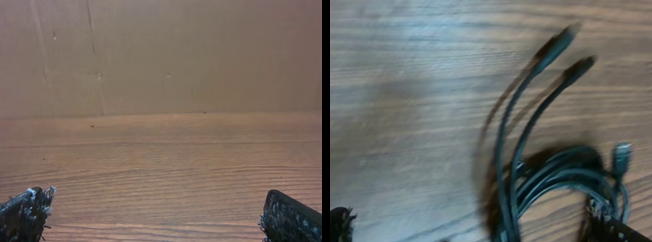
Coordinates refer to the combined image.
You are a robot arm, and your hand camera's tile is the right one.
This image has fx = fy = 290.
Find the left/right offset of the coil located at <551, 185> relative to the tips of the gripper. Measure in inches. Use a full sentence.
I need to move sideways to line up with the coil located at <551, 185>, and the move is 2.1 in to the right.
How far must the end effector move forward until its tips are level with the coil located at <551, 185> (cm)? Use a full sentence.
The coil located at <551, 185> lies ahead of the gripper tips, along the gripper axis, by 8.7 cm.
